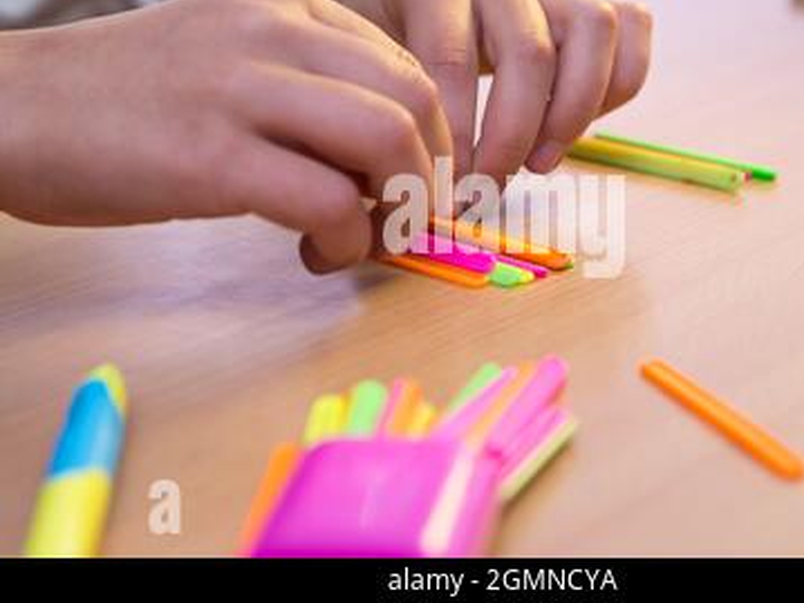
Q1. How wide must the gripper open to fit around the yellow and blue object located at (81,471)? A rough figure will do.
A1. 15 mm

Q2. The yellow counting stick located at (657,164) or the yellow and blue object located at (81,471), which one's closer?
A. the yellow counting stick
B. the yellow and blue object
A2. B

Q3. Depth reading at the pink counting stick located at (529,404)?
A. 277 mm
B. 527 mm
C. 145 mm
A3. B

